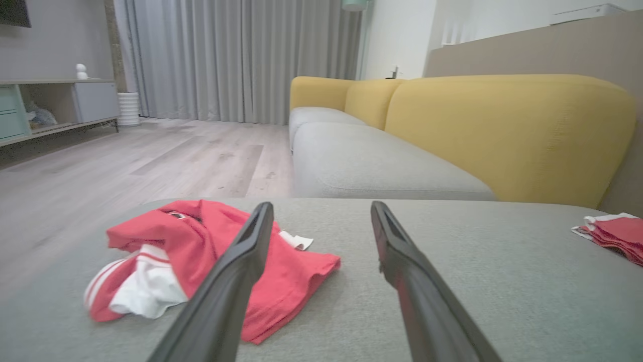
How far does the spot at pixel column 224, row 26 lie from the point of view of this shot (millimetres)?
roughly 3084mm
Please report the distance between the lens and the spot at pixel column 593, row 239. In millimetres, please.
roughly 379mm
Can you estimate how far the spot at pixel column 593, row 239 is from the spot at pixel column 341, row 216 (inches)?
roughly 16.3in
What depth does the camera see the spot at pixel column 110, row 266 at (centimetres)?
roughly 23.0cm
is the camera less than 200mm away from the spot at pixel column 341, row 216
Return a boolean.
false
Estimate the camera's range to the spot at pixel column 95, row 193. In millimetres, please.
roughly 1207mm
